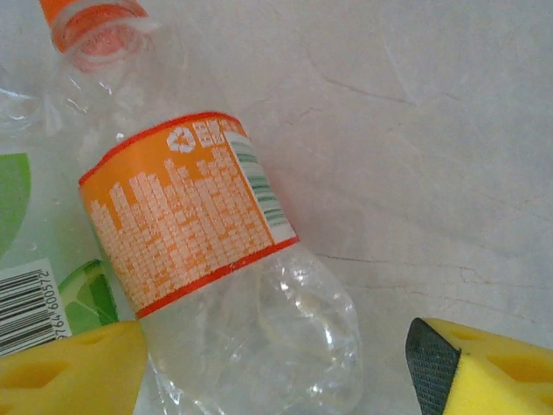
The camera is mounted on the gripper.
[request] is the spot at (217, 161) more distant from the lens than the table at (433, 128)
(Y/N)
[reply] N
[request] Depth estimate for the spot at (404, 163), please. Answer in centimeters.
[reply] Somewhere near 13.0 cm.
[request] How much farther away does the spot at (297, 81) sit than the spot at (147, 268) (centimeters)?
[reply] The spot at (297, 81) sits 6.0 cm further back.
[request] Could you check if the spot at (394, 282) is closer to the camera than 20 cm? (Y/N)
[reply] Y
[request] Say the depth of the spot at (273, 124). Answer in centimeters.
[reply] 13.9 cm or so.
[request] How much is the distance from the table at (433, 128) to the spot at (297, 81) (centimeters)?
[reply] I get 5.6 cm.
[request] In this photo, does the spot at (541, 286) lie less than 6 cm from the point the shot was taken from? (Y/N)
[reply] N
